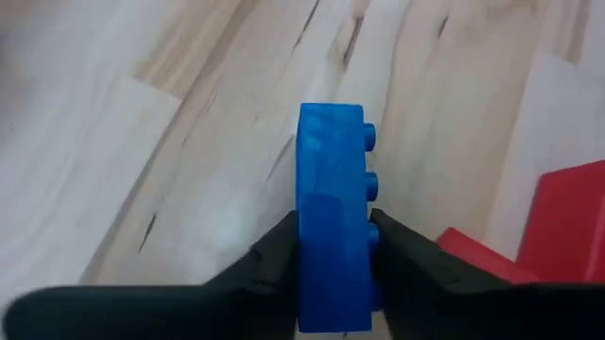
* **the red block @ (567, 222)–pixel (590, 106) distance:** 7.0 centimetres
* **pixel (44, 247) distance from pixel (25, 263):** 0.7 centimetres
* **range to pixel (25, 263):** 10.4 centimetres
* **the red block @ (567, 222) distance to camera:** 10.6 centimetres
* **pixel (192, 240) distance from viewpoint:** 11.1 centimetres
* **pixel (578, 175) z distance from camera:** 11.0 centimetres
